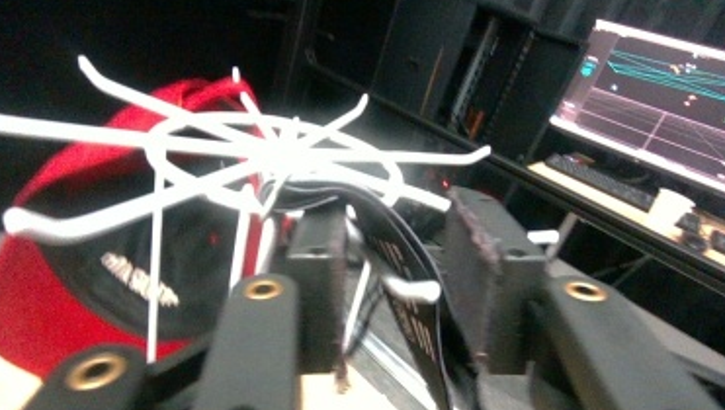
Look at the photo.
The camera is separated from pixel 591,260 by 1.7 m.
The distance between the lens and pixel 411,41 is 1.5 m.
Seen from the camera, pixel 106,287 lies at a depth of 0.3 m.
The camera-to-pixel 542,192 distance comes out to 1.0 m.
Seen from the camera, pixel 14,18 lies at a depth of 0.9 m.
